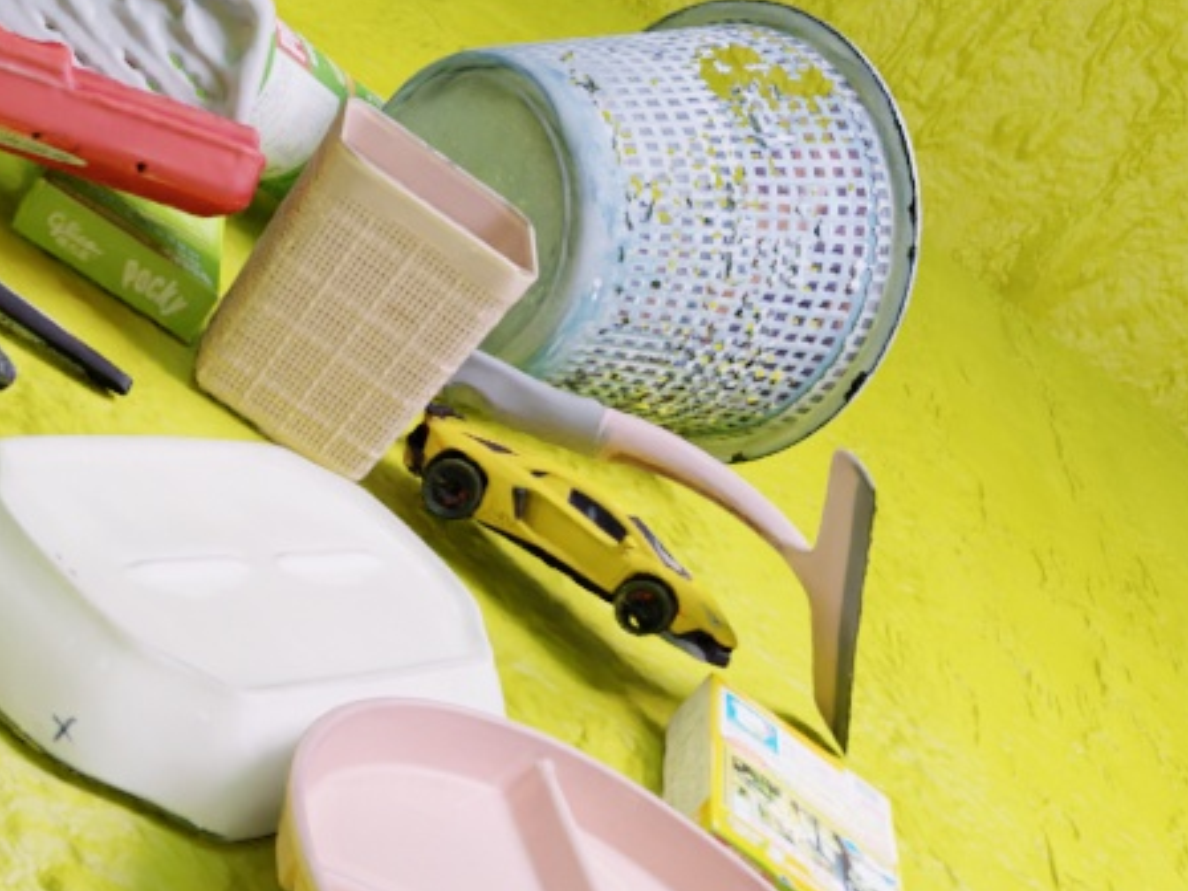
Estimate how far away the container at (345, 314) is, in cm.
93.4
